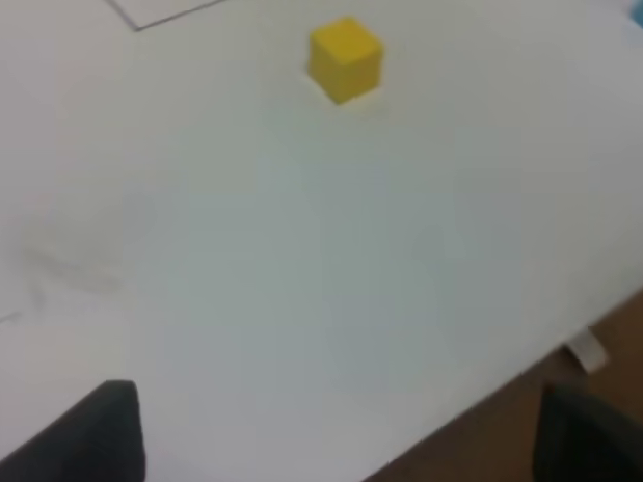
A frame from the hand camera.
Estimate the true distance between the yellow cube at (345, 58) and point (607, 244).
The distance separating the yellow cube at (345, 58) and point (607, 244) is roughly 21.4 centimeters.
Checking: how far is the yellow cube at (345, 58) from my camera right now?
From the viewpoint of this photo, the yellow cube at (345, 58) is 44.6 centimeters away.
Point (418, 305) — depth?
The depth of point (418, 305) is 37.3 centimeters.
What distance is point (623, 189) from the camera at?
The z-distance from the camera to point (623, 189) is 43.0 centimeters.
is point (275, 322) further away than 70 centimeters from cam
No
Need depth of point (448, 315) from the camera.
The camera is separated from point (448, 315) by 37.1 centimeters.
